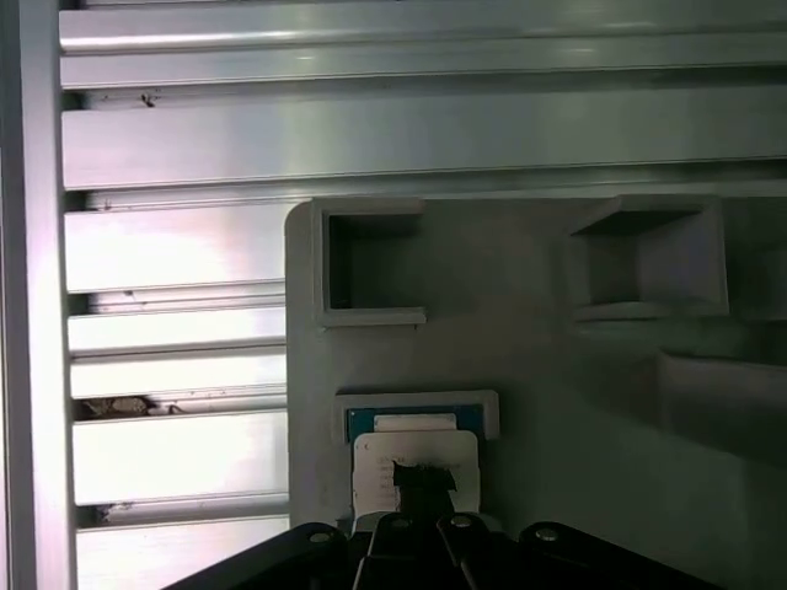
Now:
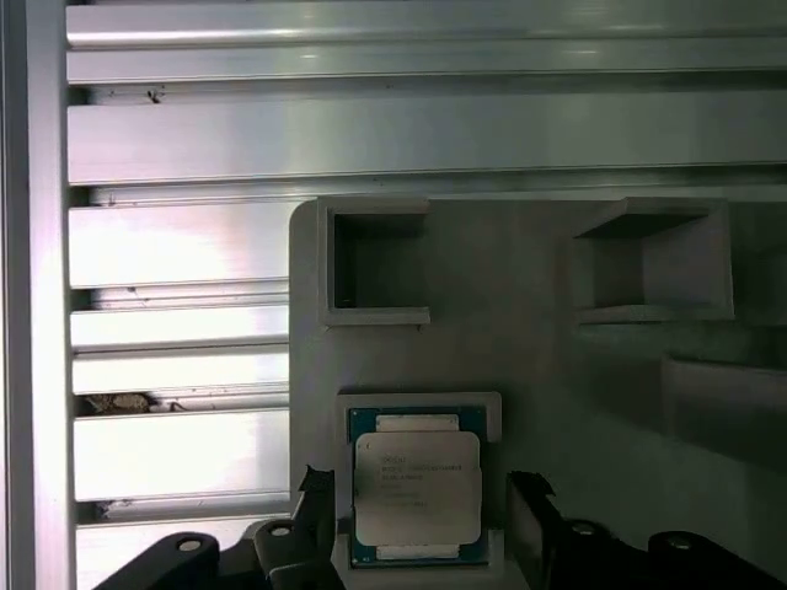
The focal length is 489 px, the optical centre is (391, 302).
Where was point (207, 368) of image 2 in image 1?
[205, 370]
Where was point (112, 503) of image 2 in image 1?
[112, 506]
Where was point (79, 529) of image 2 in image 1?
[79, 533]
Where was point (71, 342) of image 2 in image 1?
[69, 346]
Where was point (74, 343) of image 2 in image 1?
[72, 348]
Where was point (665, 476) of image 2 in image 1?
[663, 472]
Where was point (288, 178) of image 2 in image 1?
[284, 180]
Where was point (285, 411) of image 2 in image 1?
[284, 412]
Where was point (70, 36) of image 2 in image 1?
[64, 41]
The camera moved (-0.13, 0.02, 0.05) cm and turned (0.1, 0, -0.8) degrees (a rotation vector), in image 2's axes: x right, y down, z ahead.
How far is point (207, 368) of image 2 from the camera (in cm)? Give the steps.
Match in image 1: (205, 370)
Lens distortion: small
Corrected for the turn = (205, 370) rotated by (-0.1, 0, 0.8) degrees = (204, 368)
Parallax in x = 204 − 207 = -3 px, too small to triangulate
Depth by eye ≈ 18.5 cm
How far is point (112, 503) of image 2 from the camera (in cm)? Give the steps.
Match in image 1: (112, 506)
Lens distortion: small
Corrected for the turn = (112, 506) rotated by (-0.1, 0, 0.8) degrees = (109, 503)
Parallax in x = 109 − 112 = -3 px, too small to triangulate
Depth by eye ≈ 18.3 cm
